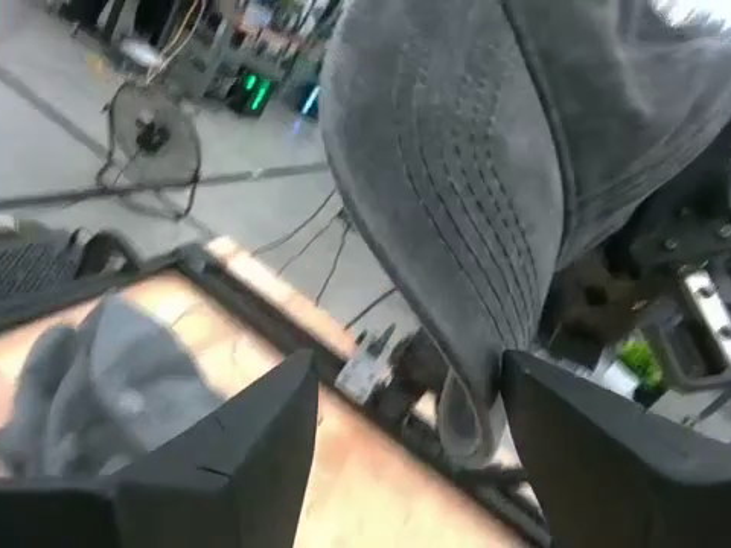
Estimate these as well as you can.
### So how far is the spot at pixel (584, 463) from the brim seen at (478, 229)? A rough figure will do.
5 cm

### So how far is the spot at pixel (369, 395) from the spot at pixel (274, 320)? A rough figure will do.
17 cm

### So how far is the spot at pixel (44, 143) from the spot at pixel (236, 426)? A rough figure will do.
307 cm

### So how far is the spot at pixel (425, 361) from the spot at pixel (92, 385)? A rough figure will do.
42 cm

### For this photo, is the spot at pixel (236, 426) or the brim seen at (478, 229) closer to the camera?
The spot at pixel (236, 426)

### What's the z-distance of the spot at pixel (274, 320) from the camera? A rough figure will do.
72 cm

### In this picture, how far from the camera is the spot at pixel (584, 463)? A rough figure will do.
7 cm

